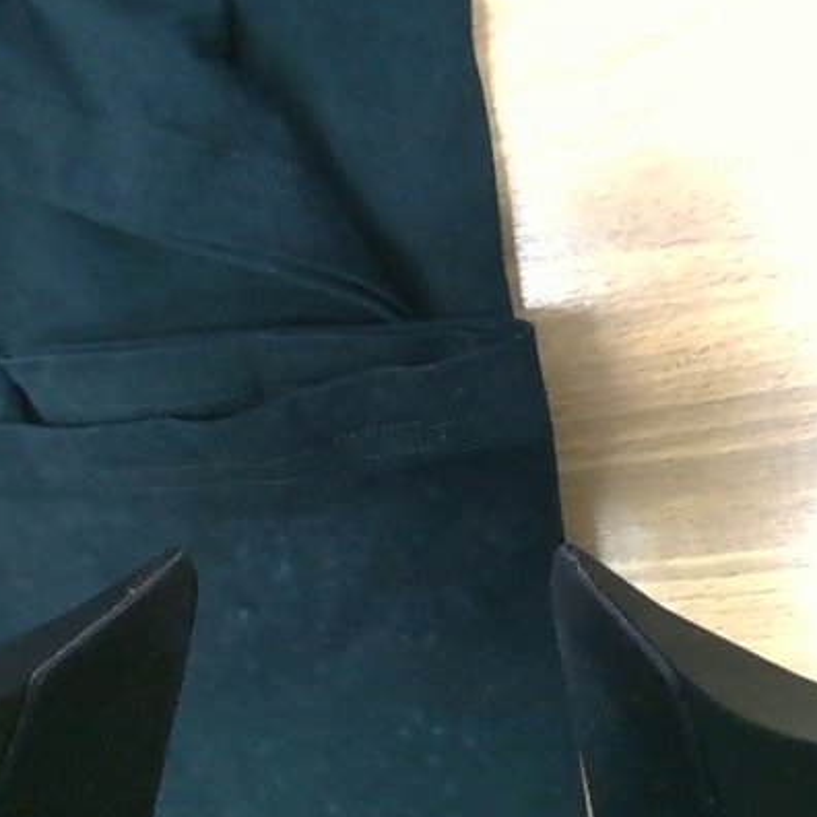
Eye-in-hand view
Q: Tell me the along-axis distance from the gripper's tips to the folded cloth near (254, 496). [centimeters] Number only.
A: 4.6
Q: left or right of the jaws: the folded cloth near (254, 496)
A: left
